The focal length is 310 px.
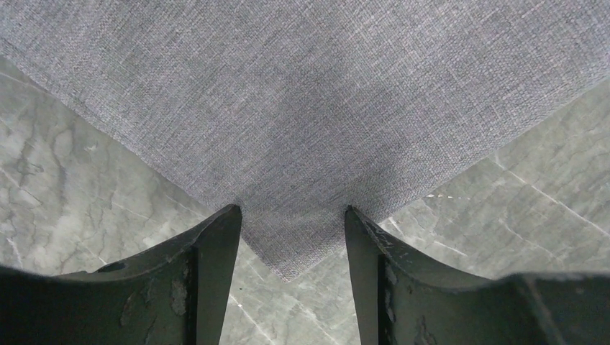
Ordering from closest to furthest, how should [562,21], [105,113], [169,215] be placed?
[562,21] → [105,113] → [169,215]

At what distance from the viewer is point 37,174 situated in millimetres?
153

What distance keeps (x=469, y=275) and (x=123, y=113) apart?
14.2cm

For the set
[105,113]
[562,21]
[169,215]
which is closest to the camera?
[562,21]

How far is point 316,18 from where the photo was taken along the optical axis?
0.375ft

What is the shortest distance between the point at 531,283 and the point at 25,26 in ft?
0.568

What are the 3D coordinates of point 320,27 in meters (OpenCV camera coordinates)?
(0.006, -0.055, 0.116)

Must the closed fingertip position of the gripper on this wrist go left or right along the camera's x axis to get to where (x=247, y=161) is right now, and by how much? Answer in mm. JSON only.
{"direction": "left", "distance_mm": 20}

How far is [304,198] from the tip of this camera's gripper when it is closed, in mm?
9

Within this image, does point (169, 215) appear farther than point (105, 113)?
Yes

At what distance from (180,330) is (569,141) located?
6.40 inches

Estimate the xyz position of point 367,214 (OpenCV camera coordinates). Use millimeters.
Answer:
(31, 19, 151)

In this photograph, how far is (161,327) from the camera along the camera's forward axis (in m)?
0.068

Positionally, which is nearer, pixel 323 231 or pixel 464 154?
pixel 464 154

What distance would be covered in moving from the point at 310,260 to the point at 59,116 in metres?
0.137

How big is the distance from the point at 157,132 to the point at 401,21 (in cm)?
11.1

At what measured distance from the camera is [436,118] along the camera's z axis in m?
0.128

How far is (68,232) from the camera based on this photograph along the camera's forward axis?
169 millimetres

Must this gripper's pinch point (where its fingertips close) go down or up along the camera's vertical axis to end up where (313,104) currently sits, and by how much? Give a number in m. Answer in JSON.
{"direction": "up", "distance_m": 0.046}

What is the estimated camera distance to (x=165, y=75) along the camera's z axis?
126 millimetres

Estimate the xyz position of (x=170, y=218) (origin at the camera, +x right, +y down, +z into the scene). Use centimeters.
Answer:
(-6.9, 2.3, 16.0)

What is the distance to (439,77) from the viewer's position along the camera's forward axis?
121 mm

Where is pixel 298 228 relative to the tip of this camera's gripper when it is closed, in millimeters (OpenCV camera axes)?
(3, 10, 8)

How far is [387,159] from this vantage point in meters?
0.138

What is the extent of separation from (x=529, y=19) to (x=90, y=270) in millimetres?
246

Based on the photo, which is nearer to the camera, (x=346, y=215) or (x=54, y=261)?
(x=346, y=215)

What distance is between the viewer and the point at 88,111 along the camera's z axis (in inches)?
5.31
